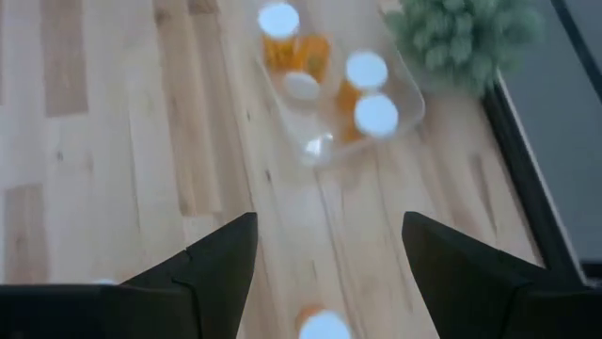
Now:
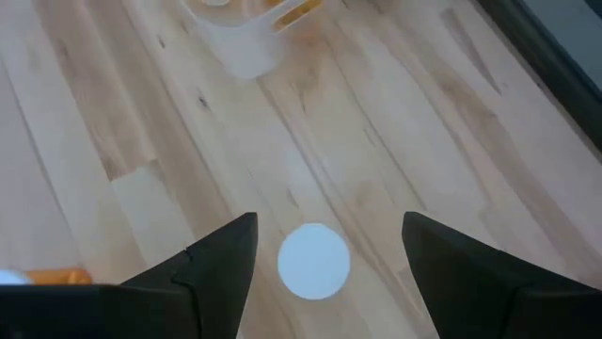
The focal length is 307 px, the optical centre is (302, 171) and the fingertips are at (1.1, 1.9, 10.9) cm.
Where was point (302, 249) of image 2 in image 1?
[318, 331]
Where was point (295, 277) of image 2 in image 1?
out of view
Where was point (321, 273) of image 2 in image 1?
out of view
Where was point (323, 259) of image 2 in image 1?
out of view
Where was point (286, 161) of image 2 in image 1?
[317, 241]
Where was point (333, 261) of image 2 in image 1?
out of view
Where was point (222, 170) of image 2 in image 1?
[268, 235]
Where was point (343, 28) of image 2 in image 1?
[391, 152]
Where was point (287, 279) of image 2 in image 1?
out of view
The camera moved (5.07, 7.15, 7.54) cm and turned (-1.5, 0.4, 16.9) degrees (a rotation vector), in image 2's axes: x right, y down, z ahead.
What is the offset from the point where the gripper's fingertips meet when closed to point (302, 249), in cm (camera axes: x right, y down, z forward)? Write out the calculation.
Match in image 1: (318, 331)
Lens distortion: small
With the camera's turn undone = (318, 331) rotated by (1.5, -0.4, -16.9) degrees = (360, 310)
Shift in y = 310 - 249 = 61 px
Pixels from centre = 310 - 171 = 139 px
Depth = (focal length * move down - pixels from centre * move ahead) / shift = (307 * 7.15 - 139 * 7.54) / 61 = (2195.05 - 1048.06) / 61 = 1146.99 / 61 = 18.8 cm
Right of the camera = (x - centre x) * depth / focal length = (302 - 302) * 18.8 / 307 = 0.0 cm
Down from the camera = (y - centre y) * depth / focal length = (249 - 171) * 18.8 / 307 = 4.8 cm
From the fingertips = (right, down, depth) - fingertips = (0.0, 4.8, 18.8) - (1.1, 1.9, 10.9) = (-1.1, 2.9, 7.9) cm
Would the fingertips close on that exact spot? no
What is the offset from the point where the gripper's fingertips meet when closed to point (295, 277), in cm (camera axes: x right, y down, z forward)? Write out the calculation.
Match in image 1: out of view, so can't triangulate
Estimated depth ≈ 19.0 cm
Right of the camera = (x - centre x) * depth / focal length = (295 - 302) * 19.0 / 307 = -0.4 cm
Down from the camera = (y - centre y) * depth / focal length = (277 - 171) * 19.0 / 307 = 6.6 cm
From the fingertips = (right, down, depth) - fingertips = (-0.4, 6.6, 19.0) - (1.1, 1.9, 10.9) = (-1.5, 4.7, 8.1) cm
Would the fingertips close on that exact spot? no
